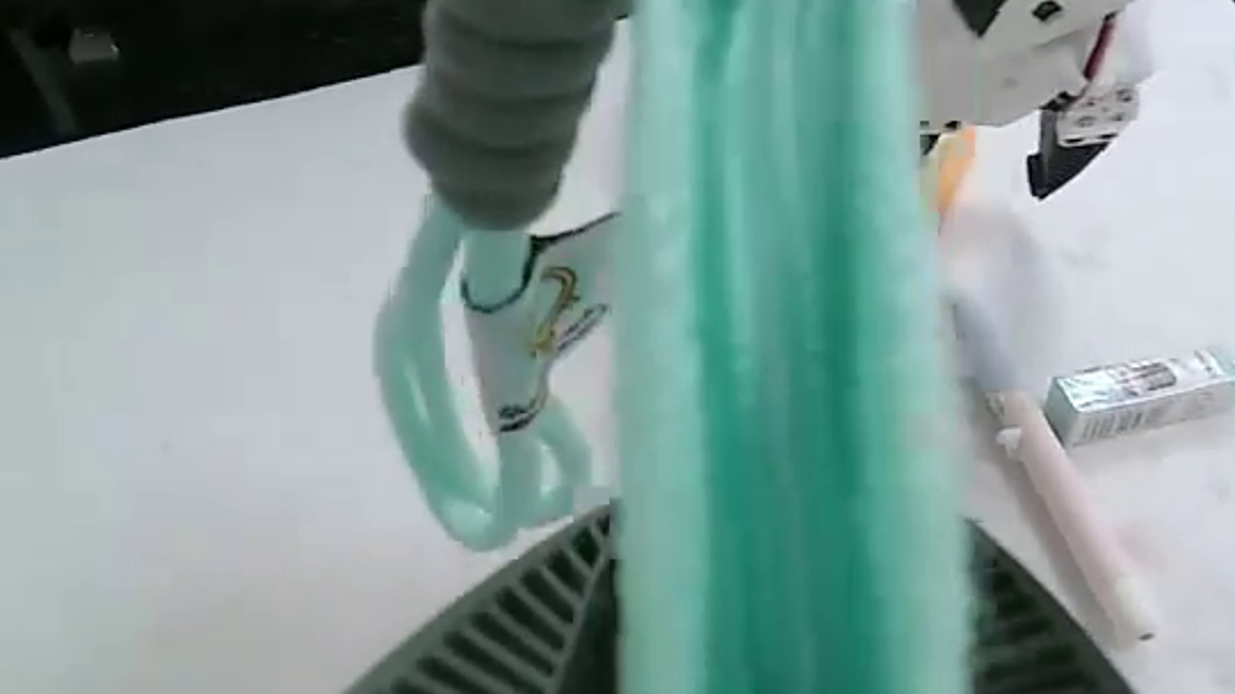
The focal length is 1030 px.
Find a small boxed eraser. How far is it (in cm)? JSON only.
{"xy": [1144, 398], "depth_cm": 30.6}
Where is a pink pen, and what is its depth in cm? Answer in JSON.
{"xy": [1062, 519], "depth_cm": 28.6}
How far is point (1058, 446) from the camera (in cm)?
30.0
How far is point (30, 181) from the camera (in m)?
0.410
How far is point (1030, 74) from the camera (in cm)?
29.2
